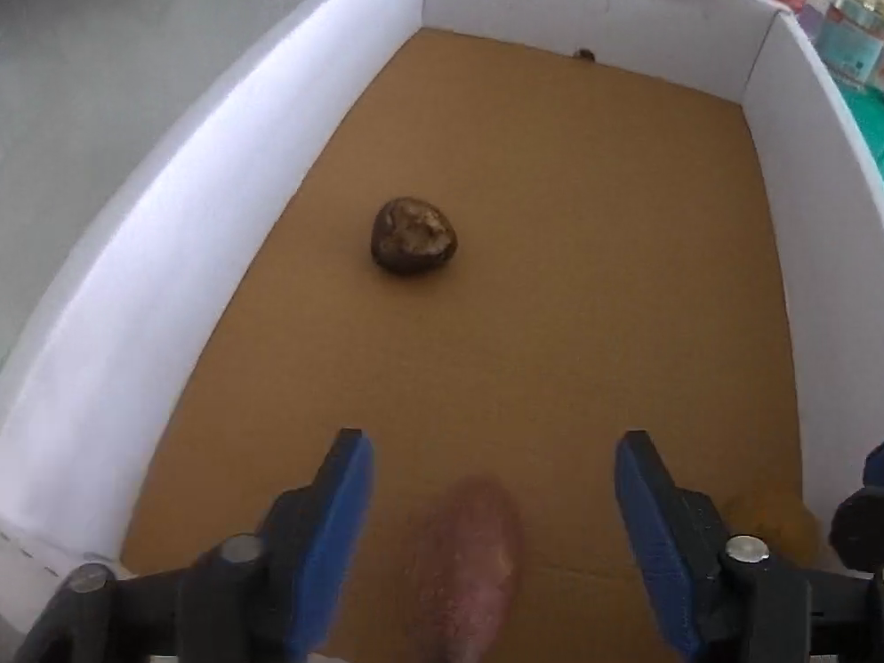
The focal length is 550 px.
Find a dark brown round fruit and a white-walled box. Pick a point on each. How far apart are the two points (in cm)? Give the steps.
Dark brown round fruit: at (413, 235), depth ≈ 25.5 cm
White-walled box: at (79, 335), depth ≈ 13.7 cm
Offset across the image ≈ 10.1 cm
Depth offset = 25.5 - 13.7 = 11.8 cm
Total distance = sqrt(offset across the image^2 + depth offset^2) = sqrt(10.1^2 + 11.8^2) = 15.5 cm
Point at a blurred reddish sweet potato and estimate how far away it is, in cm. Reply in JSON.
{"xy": [466, 585], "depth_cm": 15.5}
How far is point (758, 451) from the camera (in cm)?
23.0
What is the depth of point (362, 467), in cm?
10.5
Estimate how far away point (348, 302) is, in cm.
25.4
